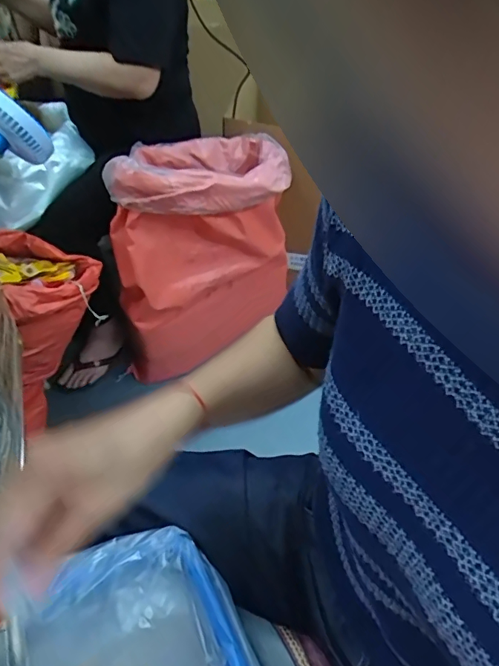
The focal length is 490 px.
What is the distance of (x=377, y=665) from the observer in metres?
0.411

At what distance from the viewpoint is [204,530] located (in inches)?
22.22

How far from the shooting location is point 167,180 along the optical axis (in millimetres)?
973

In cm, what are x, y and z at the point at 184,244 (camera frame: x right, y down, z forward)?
(-14.4, -19.7, 108.6)

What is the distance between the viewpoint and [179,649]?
59.7cm

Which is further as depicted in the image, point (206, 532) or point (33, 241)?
point (33, 241)

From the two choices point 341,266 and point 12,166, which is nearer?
point 341,266

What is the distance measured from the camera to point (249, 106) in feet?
4.408

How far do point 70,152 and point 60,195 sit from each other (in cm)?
11.3

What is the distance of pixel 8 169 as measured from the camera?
3.434 feet

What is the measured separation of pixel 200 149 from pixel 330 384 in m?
0.988

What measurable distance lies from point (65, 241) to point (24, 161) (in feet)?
0.654

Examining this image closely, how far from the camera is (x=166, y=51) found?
102.9 cm

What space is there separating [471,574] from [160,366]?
3.692 feet

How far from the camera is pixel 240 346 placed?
438 millimetres

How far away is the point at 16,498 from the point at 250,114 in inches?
50.61

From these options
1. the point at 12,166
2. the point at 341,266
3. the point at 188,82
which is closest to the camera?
the point at 341,266

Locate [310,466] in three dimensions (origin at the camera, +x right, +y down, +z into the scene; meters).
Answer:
(0.075, 0.166, 0.609)

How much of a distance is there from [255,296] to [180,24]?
65.0 centimetres

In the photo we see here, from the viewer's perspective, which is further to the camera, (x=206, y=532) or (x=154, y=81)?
(x=154, y=81)

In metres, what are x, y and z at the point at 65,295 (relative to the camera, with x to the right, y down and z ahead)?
(-0.352, -0.072, 0.937)

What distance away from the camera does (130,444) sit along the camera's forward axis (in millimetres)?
312

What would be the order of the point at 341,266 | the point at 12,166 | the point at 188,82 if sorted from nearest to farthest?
the point at 341,266 < the point at 12,166 < the point at 188,82
